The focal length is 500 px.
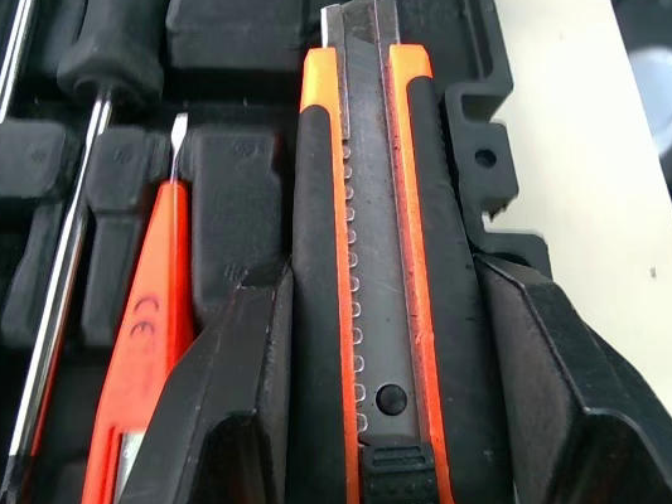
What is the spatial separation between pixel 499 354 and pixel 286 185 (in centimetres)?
5.9

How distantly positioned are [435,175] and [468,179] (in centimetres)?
1.6

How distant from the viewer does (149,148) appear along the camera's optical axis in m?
0.110

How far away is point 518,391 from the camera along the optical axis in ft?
0.239

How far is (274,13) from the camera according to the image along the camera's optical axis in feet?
0.417

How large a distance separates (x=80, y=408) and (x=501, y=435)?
0.080 metres

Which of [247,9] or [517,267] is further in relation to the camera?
[247,9]

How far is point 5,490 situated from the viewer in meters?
0.088

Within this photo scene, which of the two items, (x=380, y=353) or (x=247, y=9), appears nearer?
(x=380, y=353)

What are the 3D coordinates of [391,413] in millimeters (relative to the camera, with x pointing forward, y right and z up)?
(79, 9, -26)

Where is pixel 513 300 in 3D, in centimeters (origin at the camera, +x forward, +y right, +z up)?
(7.7, 2.7, -0.8)

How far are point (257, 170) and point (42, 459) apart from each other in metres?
0.070

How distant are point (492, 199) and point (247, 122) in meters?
0.065

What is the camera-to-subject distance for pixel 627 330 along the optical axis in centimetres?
12.6

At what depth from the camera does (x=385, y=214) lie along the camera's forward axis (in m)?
0.094

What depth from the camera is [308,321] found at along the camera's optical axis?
0.082 metres

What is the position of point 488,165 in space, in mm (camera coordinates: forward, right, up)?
(110, 34, 19)

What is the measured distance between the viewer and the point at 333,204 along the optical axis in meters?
0.091

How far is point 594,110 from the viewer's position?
0.151 meters

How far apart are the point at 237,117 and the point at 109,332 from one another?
0.207ft

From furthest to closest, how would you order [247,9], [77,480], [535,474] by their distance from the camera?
[247,9] → [77,480] → [535,474]

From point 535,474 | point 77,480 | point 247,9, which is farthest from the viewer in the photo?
point 247,9

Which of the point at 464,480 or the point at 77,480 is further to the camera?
the point at 77,480
